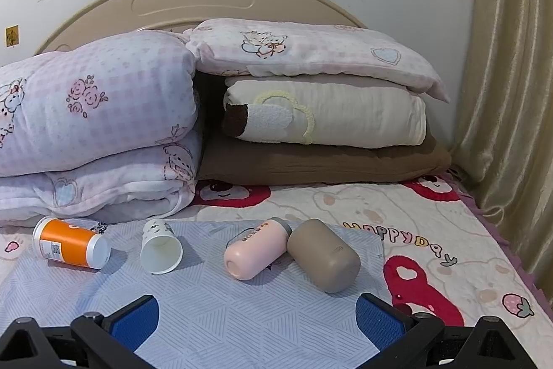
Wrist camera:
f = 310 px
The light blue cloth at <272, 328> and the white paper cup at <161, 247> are 213 millimetres apart.
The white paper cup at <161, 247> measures 64 millimetres across.
